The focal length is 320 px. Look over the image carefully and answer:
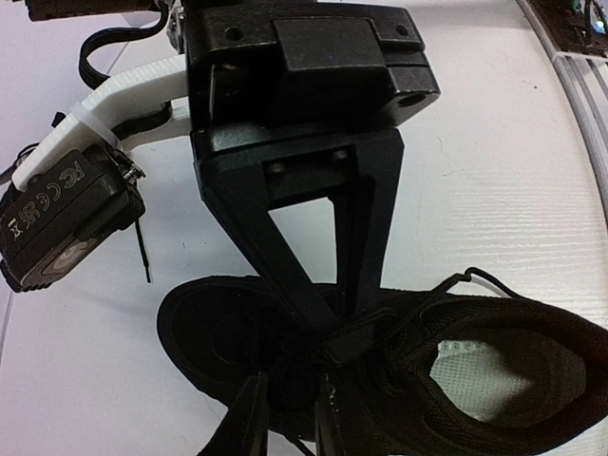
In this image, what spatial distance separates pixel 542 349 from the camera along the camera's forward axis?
0.128 meters

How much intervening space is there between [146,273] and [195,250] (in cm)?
5.8

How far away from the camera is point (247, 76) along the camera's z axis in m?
0.072

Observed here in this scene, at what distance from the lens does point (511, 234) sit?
20.7 centimetres

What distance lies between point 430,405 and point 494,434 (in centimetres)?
3.4

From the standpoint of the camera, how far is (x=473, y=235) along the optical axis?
0.217 m

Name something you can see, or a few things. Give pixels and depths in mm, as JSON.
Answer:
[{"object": "shoe", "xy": [532, 323], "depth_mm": 109}]

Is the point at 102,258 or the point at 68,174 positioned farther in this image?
the point at 102,258

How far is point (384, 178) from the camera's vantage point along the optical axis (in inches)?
4.06

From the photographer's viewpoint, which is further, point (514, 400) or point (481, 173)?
point (481, 173)

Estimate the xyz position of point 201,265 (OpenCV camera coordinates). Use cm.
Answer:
(-8.2, 3.8, 27.5)

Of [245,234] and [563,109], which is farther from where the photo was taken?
[563,109]

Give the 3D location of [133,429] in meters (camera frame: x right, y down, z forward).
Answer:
(-0.148, 0.189, 0.228)

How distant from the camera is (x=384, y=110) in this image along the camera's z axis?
8.7 centimetres

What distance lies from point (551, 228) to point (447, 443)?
0.615 ft

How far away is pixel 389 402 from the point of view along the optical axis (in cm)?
11.2

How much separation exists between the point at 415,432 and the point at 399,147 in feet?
0.370

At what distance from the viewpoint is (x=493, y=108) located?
0.252 m
